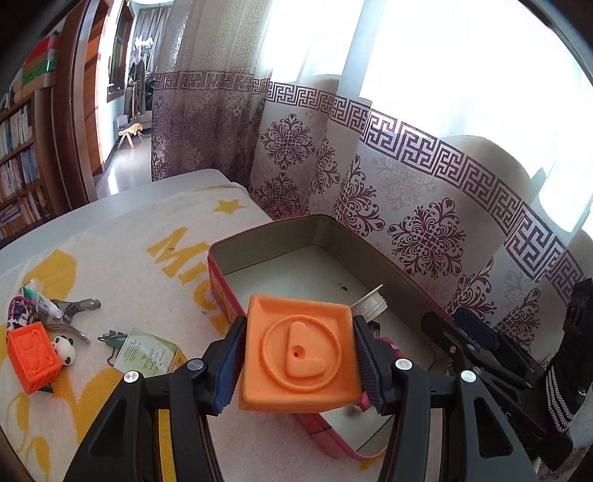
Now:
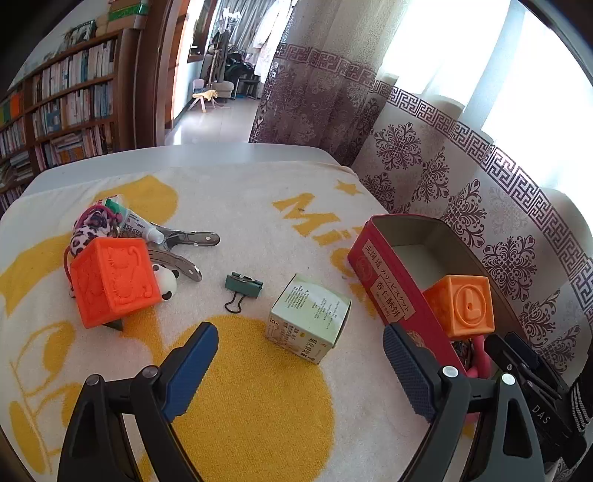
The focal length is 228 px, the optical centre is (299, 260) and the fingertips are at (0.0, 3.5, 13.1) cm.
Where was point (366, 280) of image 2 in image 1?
[224, 310]
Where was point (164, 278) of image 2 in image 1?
[62, 347]
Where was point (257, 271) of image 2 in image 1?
[129, 323]
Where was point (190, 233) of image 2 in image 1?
[79, 302]
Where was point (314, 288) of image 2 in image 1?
[146, 339]
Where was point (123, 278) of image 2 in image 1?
[31, 355]
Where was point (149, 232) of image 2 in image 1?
[50, 310]
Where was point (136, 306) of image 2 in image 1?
[44, 374]
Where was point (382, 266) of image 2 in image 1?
[224, 297]
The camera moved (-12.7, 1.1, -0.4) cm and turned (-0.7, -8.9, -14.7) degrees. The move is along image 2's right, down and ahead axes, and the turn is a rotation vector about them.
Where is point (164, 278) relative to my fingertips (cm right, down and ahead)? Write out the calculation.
Match in image 1: (62, 347)
Lens distortion: too large to triangulate
Depth ~ 16.6 cm
Right of the camera ~ -11.3 cm
Down from the camera ~ 1.4 cm
Offset = (right, down, depth) - fingertips = (-11.3, 1.4, 16.6) - (0.0, 3.5, 13.1) = (-11.3, -2.1, 3.5) cm
Between the fingers? no
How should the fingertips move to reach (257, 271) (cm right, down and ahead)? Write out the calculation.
Match in image 1: (129, 323)
Lens distortion: too large to triangulate
Depth ~ 22.8 cm
Right of the camera = (x - centre x) * depth / focal length = (257 - 299) * 22.8 / 228 = -4.2 cm
Down from the camera = (y - centre y) * depth / focal length = (271 - 260) * 22.8 / 228 = 1.1 cm
Offset = (right, down, depth) - fingertips = (-4.2, 1.1, 22.8) - (0.0, 3.5, 13.1) = (-4.2, -2.4, 9.7) cm
Between the fingers? no
